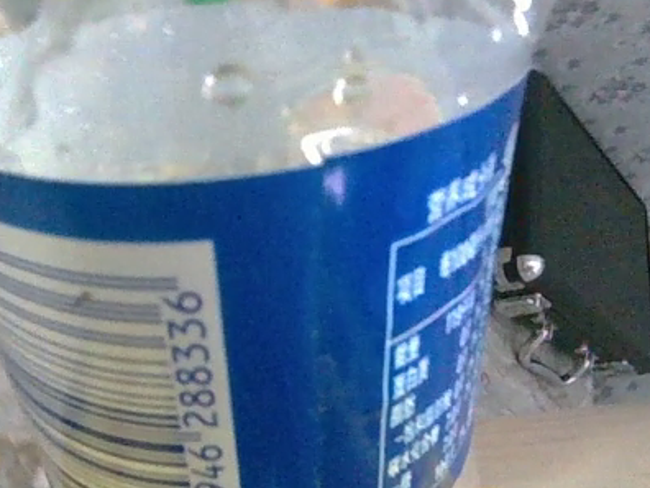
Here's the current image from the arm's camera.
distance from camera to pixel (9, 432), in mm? around 242 mm
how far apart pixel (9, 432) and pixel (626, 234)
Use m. around 0.625 m
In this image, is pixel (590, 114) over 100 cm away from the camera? no
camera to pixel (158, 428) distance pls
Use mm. around 52 mm
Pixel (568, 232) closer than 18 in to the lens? no
